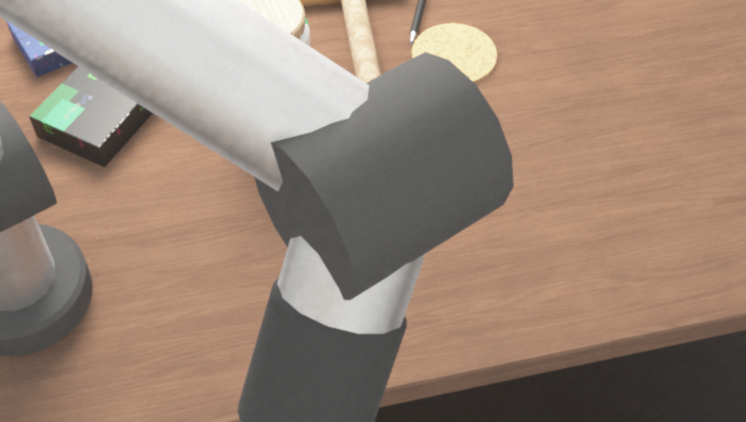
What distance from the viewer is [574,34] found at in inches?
42.35

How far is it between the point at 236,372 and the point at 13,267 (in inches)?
7.57

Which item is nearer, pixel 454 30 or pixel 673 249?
pixel 673 249

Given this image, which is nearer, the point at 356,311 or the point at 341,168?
the point at 341,168

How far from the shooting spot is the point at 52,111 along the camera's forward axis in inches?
38.08

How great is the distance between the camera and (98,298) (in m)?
0.881

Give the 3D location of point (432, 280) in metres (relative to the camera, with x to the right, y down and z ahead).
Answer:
(0.051, 0.060, 0.893)

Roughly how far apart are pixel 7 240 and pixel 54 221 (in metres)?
0.160

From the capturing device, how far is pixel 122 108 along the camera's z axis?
970 millimetres

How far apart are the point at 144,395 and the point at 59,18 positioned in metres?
0.439

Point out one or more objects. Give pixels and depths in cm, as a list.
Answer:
- coaster (459, 48): 105.7 cm

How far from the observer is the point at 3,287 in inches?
31.69

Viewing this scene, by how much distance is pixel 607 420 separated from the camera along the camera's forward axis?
170.1cm

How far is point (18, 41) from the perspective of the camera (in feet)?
3.406

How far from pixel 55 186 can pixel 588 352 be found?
0.501 meters

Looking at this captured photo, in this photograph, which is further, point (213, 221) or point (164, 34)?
point (213, 221)

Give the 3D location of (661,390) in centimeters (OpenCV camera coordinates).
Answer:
(48.4, 30.2, 173.4)

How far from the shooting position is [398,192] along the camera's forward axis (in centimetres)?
46.1
